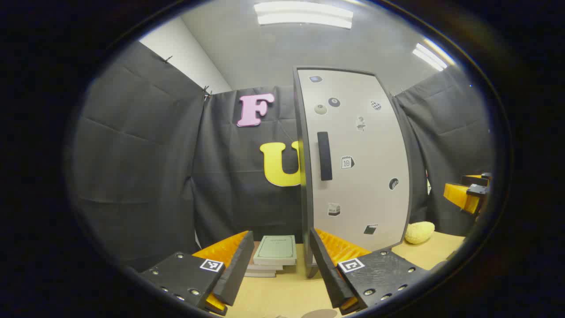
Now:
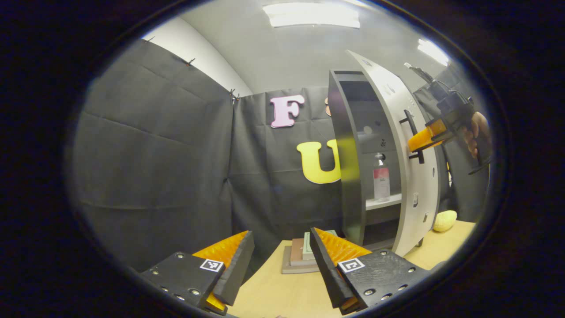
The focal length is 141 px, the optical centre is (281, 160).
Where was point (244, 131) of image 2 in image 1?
[210, 129]
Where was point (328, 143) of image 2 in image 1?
[293, 144]
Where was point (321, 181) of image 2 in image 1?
[282, 183]
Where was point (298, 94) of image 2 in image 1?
[268, 93]
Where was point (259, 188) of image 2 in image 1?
[221, 188]
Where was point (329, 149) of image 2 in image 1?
[294, 151]
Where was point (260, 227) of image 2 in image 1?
[222, 227]
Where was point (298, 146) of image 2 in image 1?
[262, 147]
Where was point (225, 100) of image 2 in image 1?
[197, 97]
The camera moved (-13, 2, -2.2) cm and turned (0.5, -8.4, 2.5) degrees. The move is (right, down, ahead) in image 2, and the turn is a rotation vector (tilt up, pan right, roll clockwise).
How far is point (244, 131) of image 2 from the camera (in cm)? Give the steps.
In image 1: (210, 129)
Lens distortion: too large to triangulate
Depth ≈ 118.7 cm
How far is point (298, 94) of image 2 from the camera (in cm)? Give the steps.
In image 1: (268, 93)
Lens distortion: too large to triangulate
Depth ≈ 121.4 cm
